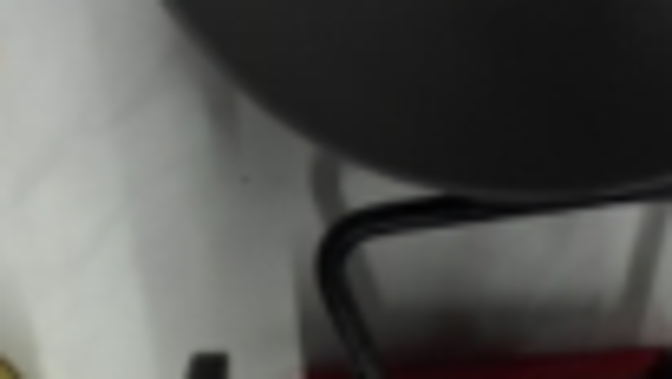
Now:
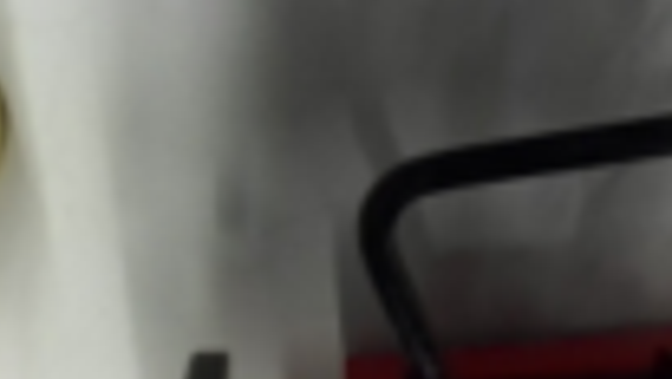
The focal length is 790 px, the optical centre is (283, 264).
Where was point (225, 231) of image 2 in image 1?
out of view
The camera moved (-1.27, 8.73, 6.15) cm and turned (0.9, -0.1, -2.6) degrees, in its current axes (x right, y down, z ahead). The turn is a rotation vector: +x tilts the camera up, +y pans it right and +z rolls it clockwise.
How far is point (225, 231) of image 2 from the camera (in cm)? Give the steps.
In image 1: out of view, so can't triangulate
Depth by eye ~ 21.0 cm
